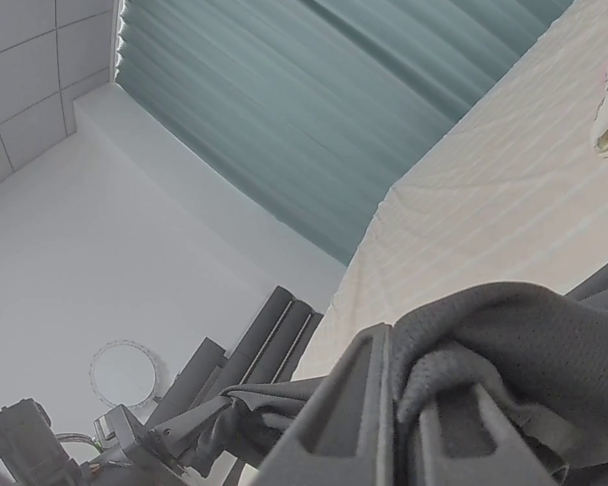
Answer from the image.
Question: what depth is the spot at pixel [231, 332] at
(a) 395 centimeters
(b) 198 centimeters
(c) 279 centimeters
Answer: (c)

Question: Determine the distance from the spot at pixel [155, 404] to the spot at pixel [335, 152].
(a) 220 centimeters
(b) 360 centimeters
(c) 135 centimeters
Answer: (a)

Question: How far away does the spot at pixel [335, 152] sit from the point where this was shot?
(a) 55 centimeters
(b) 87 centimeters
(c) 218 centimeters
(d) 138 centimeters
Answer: (c)

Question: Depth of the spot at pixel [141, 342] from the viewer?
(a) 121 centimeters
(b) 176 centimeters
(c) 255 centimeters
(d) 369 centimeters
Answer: (c)

